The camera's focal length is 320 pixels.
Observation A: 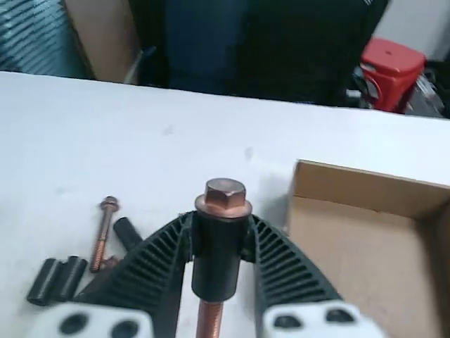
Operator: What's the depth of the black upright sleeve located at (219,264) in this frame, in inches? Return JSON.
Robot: {"estimate_in": 4.8}
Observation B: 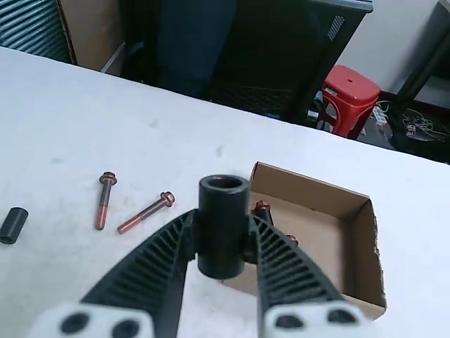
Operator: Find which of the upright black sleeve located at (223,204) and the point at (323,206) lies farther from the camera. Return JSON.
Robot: {"estimate": "point at (323,206)"}
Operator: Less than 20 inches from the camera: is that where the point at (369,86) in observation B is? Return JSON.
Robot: {"estimate": false}
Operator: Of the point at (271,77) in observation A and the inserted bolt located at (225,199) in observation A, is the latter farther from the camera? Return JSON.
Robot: {"estimate": false}
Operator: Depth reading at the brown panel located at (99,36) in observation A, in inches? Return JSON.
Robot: {"estimate_in": 42.5}
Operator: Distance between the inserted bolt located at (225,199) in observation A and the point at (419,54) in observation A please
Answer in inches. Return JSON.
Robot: {"estimate_in": 53.5}
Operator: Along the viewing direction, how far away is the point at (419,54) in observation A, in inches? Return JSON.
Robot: {"estimate_in": 46.9}
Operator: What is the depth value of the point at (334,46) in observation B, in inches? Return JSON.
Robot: {"estimate_in": 25.1}
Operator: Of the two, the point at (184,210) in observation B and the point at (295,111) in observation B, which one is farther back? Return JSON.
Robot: {"estimate": "point at (295,111) in observation B"}
